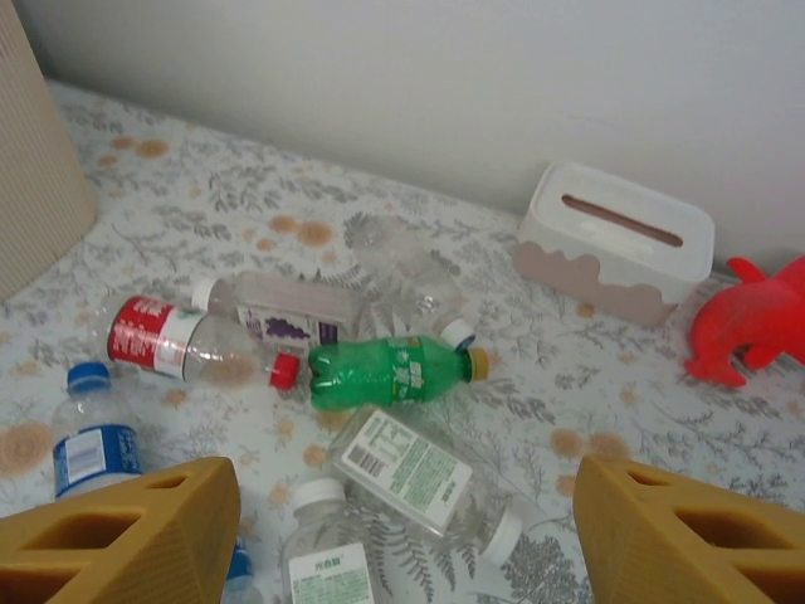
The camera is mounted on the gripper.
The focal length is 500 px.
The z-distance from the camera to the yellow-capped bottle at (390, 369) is forty-two centimetres.
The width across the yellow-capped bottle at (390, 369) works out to five centimetres.
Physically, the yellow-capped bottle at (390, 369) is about fifteen centimetres in length.
